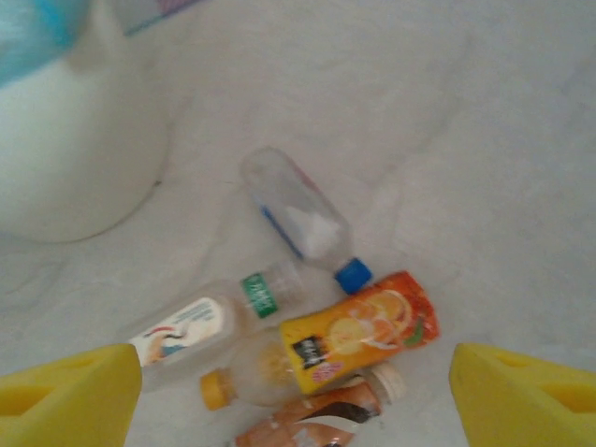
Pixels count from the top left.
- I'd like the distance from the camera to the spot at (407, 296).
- The camera is 0.299 m from the spot at (407, 296).
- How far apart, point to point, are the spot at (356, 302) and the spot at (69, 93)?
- Just about 0.259 m.
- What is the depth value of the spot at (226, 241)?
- 0.383 m from the camera.
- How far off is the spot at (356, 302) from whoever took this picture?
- Estimated at 0.306 m.
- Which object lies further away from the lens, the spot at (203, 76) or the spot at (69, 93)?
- The spot at (203, 76) lies farther out.
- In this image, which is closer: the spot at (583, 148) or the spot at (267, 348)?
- The spot at (267, 348) is in front.
